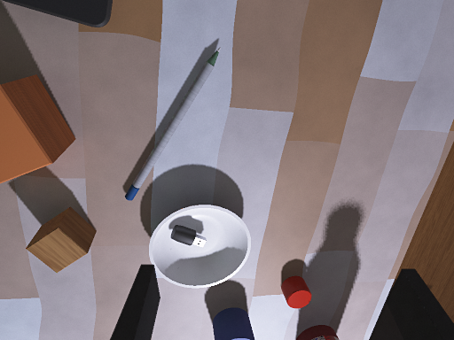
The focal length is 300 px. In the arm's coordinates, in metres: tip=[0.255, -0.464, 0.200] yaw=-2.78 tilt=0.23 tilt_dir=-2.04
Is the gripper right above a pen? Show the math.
Pen: at (172, 126)
Spot straight below the gripper: (217, 141)
Gap right in the image ≈ -0.038 m
Gap up in the image ≈ 0.018 m
Image right, in the arm's axes = (cos(yaw), sin(yaw)) = (cos(-2.78), sin(-2.78)) = (-0.935, -0.354)
Image up, in the arm's axes = (-sin(yaw), cos(yaw)) = (0.354, -0.935)
Move = gap right · image right + gap up · image up = -0.038 · (-0.935, -0.354) + 0.018 · (0.354, -0.935) = (0.042, -0.003) m
Goal = tip + move = (0.255, -0.464) + (0.042, -0.003) = (0.297, -0.467) m
Length of the move = √(0.042² + (-0.003)²) = 0.042 m
Lined up (within 0.02 m)? 0.042 ≥ 0.02, so no
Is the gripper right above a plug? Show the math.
Plug: at (187, 235)
Spot straight below the gripper: (217, 141)
Gap right in the image ≈ -0.031 m
Gap up in the image ≈ -0.084 m
Image right, in the arm's axes = (cos(yaw), sin(yaw)) = (cos(-2.78), sin(-2.78)) = (-0.935, -0.354)
Image up, in the arm's axes = (-sin(yaw), cos(yaw)) = (0.354, -0.935)
Move = gap right · image right + gap up · image up = -0.031 · (-0.935, -0.354) + (-0.084) · (0.354, -0.935) = (-0.001, 0.090) m
Goal = tip + move = (0.255, -0.464) + (-0.001, 0.090) = (0.254, -0.374) m
Length of the move = √((-0.001)² + 0.090²) = 0.090 m
Lined up (within 0.02 m)? 0.090 ≥ 0.02, so no
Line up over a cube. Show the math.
Cube: at (29, 128)
Spot straight below the gripper: (217, 141)
Gap right in the image ≈ -0.123 m
Gap up in the image ≈ 0.031 m
Image right, in the arm's axes = (cos(yaw), sin(yaw)) = (cos(-2.78), sin(-2.78)) = (-0.935, -0.354)
Image up, in the arm's axes = (-sin(yaw), cos(yaw)) = (0.354, -0.935)
Move = gap right · image right + gap up · image up = -0.123 · (-0.935, -0.354) + 0.031 · (0.354, -0.935) = (0.126, 0.015) m
Goal = tip + move = (0.255, -0.464) + (0.126, 0.015) = (0.381, -0.449) m
Length of the move = √(0.126² + 0.015²) = 0.127 m
Lined up before the move (within 0.02 m)? 0.127 ≥ 0.02, so no
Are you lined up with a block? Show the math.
Block: at (62, 240)
Spot straight below the gripper: (217, 141)
Gap right in the image ≈ -0.130 m
Gap up in the image ≈ -0.066 m
Image right, in the arm's axes = (cos(yaw), sin(yaw)) = (cos(-2.78), sin(-2.78)) = (-0.935, -0.354)
Image up, in the arm's axes = (-sin(yaw), cos(yaw)) = (0.354, -0.935)
Move = gap right · image right + gap up · image up = -0.130 · (-0.935, -0.354) + (-0.066) · (0.354, -0.935) = (0.098, 0.108) m
Goal = tip + move = (0.255, -0.464) + (0.098, 0.108) = (0.353, -0.356) m
Length of the move = √(0.098² + 0.108²) = 0.146 m
Lined up (within 0.02 m)? 0.146 ≥ 0.02, so no
